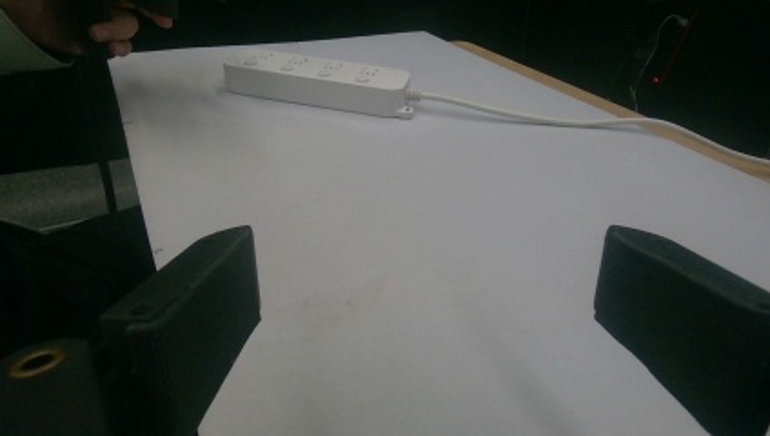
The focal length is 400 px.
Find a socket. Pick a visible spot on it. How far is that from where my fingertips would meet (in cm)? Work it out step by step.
Where the fingertips would meet: at (415, 240), depth ~ 11.2 cm
Socket: at (293, 77), depth ~ 41.4 cm
Ahead = object depth - fingertip depth = 41.4 - 11.2 = 30.2 cm
Right of the fingertips ~ -10.4 cm
Down from the fingertips ~ -15.4 cm
Distance = sqrt(ahead**2 + right**2 + down**2) = sqrt(30.2**2 + (-10.4)**2 + (-15.4)**2) = 35.5 cm
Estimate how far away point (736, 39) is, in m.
1.609
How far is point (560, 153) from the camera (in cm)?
38.9
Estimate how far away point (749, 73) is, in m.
1.579
